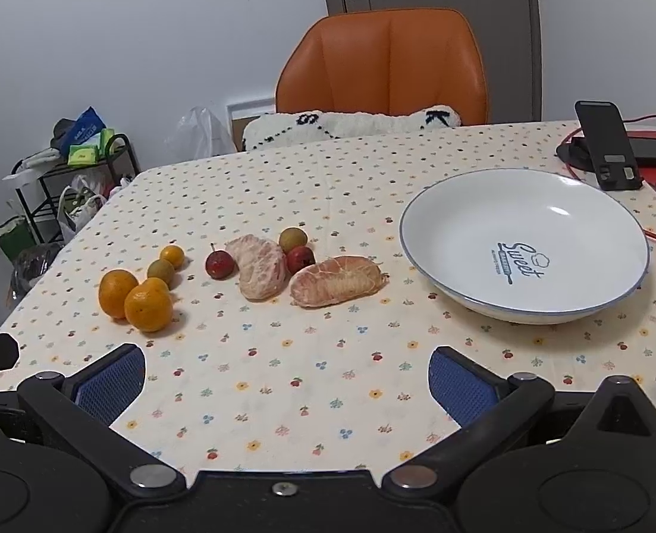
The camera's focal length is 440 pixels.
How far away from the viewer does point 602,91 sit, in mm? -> 1174 millimetres
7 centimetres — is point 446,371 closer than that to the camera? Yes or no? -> no
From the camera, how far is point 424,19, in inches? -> 32.0 inches
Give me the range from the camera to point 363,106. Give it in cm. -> 93.5 centimetres
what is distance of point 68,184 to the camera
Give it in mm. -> 1900 millimetres
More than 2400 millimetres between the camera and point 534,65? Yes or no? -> no
